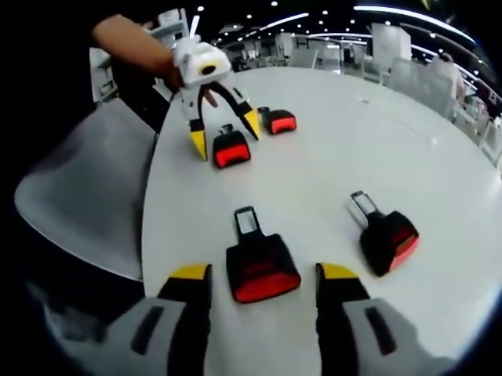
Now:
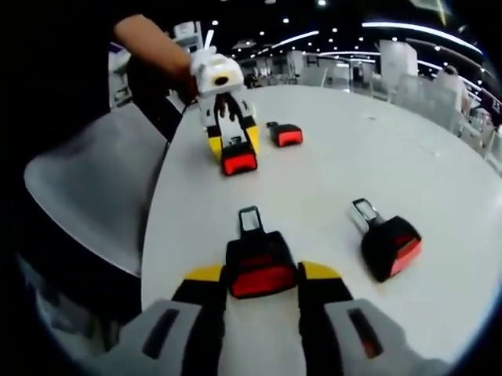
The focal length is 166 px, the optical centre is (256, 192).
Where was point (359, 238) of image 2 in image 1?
[358, 233]
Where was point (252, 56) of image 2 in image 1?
[240, 39]
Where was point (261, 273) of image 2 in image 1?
[263, 276]
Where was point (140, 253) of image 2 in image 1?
[139, 258]
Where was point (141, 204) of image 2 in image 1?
[135, 203]
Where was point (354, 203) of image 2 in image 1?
[353, 196]
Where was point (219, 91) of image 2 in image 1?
[206, 80]
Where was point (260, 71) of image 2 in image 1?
[248, 54]
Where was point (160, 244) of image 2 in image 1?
[157, 246]
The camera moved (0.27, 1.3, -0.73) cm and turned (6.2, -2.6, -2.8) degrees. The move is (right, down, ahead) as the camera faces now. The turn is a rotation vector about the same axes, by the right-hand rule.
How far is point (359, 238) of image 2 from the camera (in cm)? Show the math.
In image 1: (358, 233)
Lens distortion: too large to triangulate
Estimated depth ~ 13.3 cm
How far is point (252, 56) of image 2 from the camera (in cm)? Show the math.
In image 1: (240, 39)
Lens distortion: too large to triangulate
Estimated depth ~ 464.7 cm
